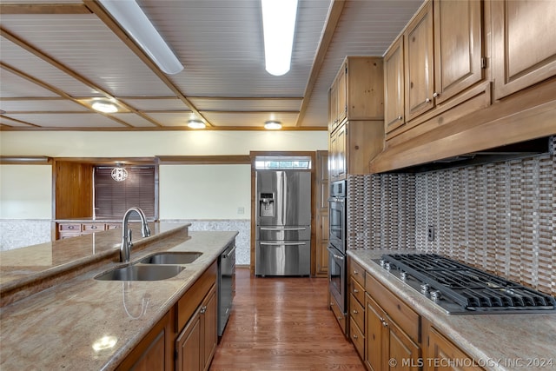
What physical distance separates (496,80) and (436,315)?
99cm

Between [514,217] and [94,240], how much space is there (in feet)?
9.03

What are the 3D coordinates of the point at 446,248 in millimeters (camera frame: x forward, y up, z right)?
(2078, -460, 1237)

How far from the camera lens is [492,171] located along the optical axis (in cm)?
162

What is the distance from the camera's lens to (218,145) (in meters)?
5.05

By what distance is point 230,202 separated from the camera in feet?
16.7

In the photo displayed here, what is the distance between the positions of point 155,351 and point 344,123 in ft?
7.11

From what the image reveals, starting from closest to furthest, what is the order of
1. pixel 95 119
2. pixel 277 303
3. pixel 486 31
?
pixel 486 31 → pixel 277 303 → pixel 95 119

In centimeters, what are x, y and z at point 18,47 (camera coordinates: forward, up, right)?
(226, 111, -208)

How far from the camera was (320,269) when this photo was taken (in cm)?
470

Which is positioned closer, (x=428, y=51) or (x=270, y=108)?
(x=428, y=51)

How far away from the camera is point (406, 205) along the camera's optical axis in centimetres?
247

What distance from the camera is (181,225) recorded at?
3.37 m

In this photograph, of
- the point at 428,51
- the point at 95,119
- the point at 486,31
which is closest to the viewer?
the point at 486,31

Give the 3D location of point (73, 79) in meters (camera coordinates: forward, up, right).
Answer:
(2.91, 1.09, -2.10)

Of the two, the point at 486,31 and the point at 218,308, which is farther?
the point at 218,308

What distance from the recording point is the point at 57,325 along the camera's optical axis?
0.97 meters

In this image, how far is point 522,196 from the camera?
1408mm

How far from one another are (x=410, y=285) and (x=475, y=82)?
103cm

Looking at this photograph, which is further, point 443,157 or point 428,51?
point 428,51

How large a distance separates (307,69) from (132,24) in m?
1.49

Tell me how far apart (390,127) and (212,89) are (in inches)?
78.4

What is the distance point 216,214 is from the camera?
5.08 m
